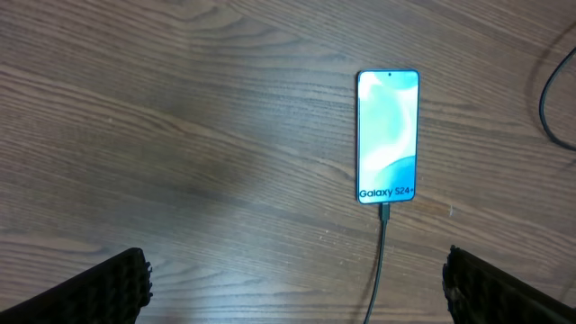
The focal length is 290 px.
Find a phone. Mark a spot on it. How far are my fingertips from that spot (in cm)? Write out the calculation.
Where the fingertips would meet: at (285, 266), depth ≈ 9.5 cm
Phone: at (389, 86), depth ≈ 33.5 cm
Ahead = object depth - fingertip depth = 33.5 - 9.5 = 24.0 cm
Right of the fingertips ≈ 11.6 cm
Down from the fingertips ≈ -12.1 cm
Straight-line distance = sqrt(ahead^2 + right^2 + down^2) = sqrt(24.0^2 + 11.6^2 + (-12.1)^2) = 29.3 cm
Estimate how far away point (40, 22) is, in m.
0.279
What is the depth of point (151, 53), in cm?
29.9
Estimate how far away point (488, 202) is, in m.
0.393
